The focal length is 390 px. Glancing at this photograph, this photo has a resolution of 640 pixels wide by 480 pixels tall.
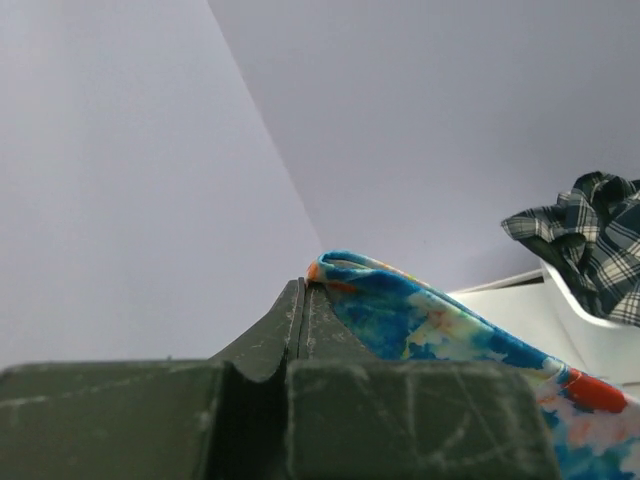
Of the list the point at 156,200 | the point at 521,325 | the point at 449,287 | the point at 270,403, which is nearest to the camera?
the point at 270,403

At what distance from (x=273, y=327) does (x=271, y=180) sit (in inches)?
24.56

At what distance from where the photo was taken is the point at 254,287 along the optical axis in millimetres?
584

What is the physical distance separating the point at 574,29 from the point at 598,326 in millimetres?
423

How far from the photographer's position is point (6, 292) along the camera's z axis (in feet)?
0.929

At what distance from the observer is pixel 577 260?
0.571 m

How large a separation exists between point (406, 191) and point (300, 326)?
68.6cm

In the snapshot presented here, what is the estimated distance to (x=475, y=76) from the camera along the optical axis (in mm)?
617

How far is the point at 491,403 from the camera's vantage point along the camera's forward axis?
0.031m

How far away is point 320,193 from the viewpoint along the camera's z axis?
0.777 meters

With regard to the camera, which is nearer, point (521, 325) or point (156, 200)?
point (156, 200)

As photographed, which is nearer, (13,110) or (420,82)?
(13,110)

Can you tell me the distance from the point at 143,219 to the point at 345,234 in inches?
18.76

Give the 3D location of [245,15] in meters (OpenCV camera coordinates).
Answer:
(-0.123, -0.366, 0.617)

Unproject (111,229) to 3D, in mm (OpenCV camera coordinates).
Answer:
(-204, -16, 376)

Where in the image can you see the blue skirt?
[400, 305]

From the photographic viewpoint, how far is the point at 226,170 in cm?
57.7

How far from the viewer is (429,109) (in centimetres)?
65.6
